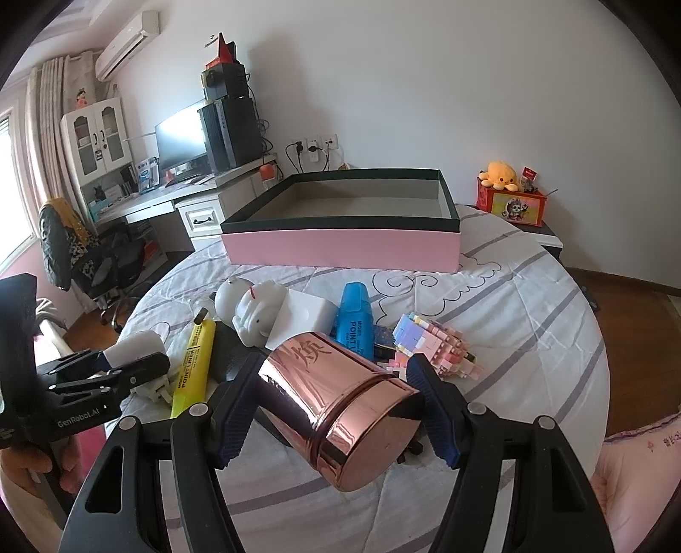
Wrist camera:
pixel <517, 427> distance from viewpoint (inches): 2.4
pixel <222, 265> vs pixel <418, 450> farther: pixel <222, 265>
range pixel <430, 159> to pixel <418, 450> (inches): 51.7
